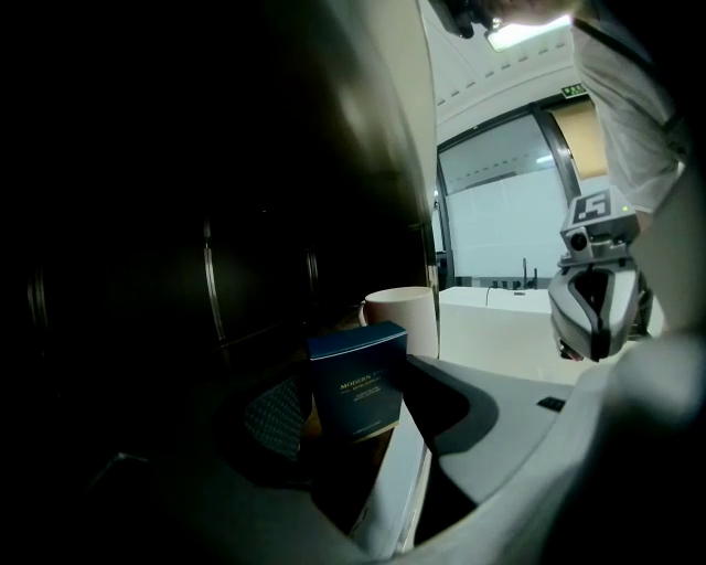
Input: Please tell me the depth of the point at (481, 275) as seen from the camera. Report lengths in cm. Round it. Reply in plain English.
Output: From where the picture was taken, the point at (481, 275) is about 188 cm away.
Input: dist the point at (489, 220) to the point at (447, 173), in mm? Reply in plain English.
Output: The point at (447, 173) lies at a distance from the point at (489, 220) of about 1005 mm.
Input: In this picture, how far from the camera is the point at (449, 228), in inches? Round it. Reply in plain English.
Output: Looking through the camera, the point at (449, 228) is about 85 in away.
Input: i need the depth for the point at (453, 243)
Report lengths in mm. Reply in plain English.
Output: Looking through the camera, the point at (453, 243) is about 2154 mm away.
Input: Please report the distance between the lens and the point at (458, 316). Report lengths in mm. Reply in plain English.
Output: The estimated depth of the point at (458, 316) from the camera is 1102 mm.
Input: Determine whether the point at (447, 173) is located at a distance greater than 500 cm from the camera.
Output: no
